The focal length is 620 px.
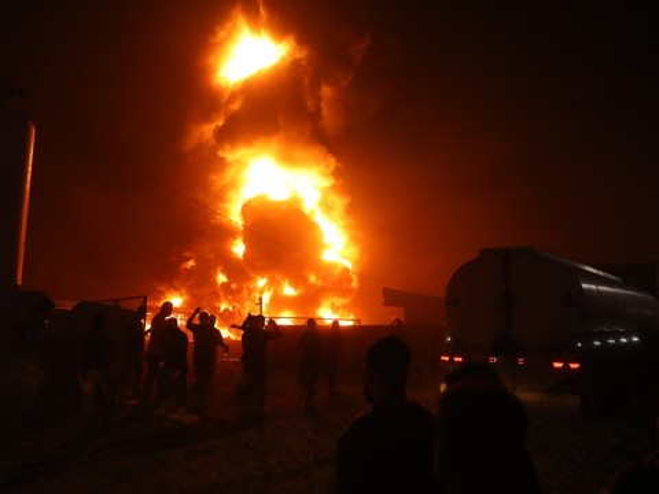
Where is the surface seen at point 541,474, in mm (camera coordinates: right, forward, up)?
(2791, 8415, -3000)

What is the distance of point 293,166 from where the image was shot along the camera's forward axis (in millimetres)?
44114

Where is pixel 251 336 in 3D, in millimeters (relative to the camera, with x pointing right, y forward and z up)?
(-1579, 12545, -1829)

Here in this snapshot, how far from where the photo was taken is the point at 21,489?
6.80 meters

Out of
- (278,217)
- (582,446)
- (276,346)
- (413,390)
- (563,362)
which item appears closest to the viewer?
(582,446)

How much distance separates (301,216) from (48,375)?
31076 mm

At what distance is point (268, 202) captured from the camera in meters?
42.4

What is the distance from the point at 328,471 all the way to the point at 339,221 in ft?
123

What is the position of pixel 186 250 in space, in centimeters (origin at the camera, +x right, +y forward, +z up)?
(-1075, 4588, -25)

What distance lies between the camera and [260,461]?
27.8 ft

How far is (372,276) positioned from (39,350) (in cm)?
4844

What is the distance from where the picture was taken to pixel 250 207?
1681 inches

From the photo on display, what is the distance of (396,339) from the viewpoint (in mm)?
3143

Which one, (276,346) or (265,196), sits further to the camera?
(265,196)

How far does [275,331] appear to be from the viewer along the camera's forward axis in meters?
13.6

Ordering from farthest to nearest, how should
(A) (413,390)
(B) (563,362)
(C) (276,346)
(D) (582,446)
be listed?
(C) (276,346) → (A) (413,390) → (B) (563,362) → (D) (582,446)

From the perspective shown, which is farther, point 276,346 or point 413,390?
point 276,346

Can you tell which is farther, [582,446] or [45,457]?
[582,446]

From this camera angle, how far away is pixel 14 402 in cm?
1051

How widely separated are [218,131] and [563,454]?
3948 cm

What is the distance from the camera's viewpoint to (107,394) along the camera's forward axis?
10.7m

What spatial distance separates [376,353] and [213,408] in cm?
1098

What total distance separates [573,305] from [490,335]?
1.72m
